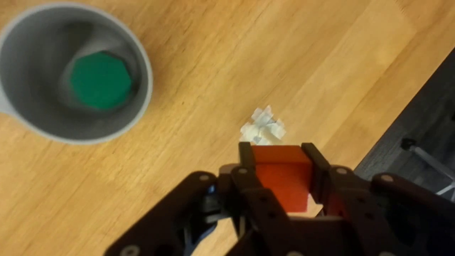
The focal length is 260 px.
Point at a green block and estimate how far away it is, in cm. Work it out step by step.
Position in the image: (100, 75)
Endpoints: (73, 91), (127, 71)
Size in the image = sqrt((127 - 73)^2 + (91 - 71)^2) = 58 px
True size ≈ 3.8 cm
Distance from the camera = focal length * true size / size in the image = 260 * 3.8 / 58 = 17.0 cm
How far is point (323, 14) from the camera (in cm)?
26.7
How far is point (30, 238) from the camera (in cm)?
23.7
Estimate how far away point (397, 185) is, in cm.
11.3
